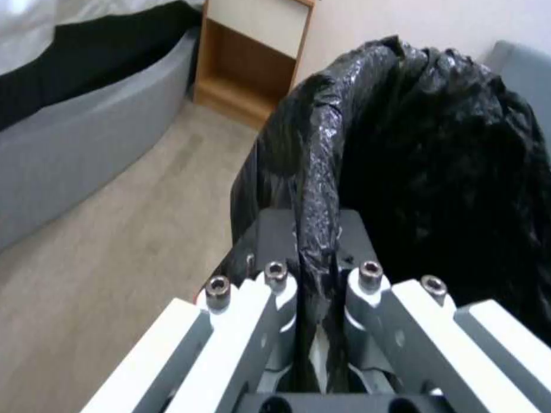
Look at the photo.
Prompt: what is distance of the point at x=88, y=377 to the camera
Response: roughly 48.5 cm

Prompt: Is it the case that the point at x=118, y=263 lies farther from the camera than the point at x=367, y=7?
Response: no

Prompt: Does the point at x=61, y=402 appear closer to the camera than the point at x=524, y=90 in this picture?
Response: yes

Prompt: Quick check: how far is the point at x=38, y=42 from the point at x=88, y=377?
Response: roughly 41.8 cm

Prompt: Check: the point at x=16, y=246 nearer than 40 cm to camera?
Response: no

